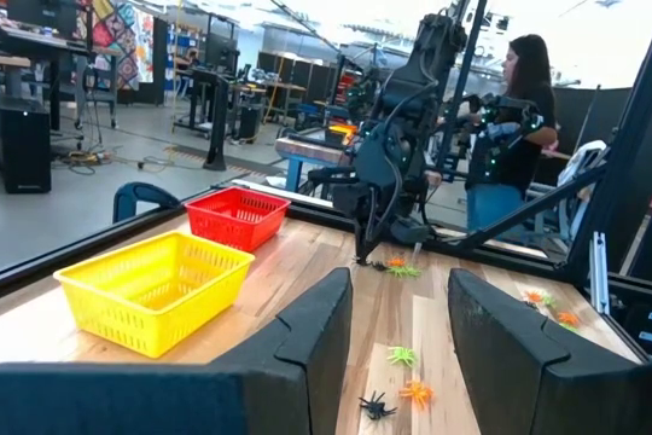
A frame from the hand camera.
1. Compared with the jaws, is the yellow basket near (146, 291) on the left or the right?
left
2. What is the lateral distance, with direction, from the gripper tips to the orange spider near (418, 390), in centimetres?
3.7cm to the right
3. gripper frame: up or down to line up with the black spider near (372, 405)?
down
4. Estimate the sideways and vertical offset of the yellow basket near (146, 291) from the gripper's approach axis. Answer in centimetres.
25.4cm to the left; 16.3cm down
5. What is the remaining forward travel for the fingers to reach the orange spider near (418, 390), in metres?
roughly 0.201m
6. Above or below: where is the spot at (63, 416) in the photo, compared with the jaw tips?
below
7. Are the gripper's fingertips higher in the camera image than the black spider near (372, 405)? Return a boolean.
true
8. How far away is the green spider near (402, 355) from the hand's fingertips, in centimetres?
roughly 34.1cm
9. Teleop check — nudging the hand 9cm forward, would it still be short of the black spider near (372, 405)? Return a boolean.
true
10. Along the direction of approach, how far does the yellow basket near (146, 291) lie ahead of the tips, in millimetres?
roughly 277mm
